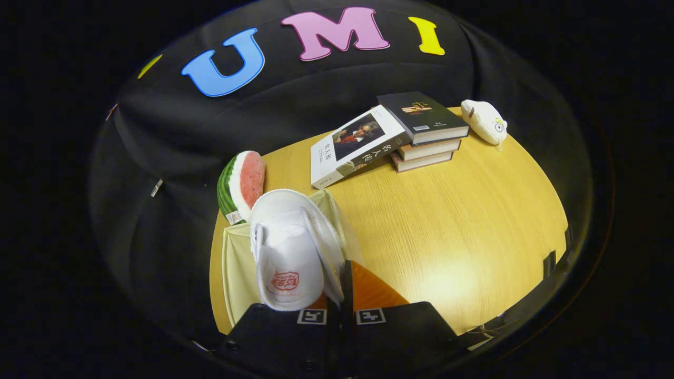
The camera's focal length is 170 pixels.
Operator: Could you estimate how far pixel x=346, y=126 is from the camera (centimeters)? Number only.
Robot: 46.7
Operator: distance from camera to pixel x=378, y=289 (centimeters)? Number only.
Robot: 9.5
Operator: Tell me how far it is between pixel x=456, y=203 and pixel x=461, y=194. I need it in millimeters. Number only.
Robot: 33
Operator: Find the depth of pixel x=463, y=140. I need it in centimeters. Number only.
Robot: 42.9
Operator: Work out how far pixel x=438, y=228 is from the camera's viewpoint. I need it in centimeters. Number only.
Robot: 31.4
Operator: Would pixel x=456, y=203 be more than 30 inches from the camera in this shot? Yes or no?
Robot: no
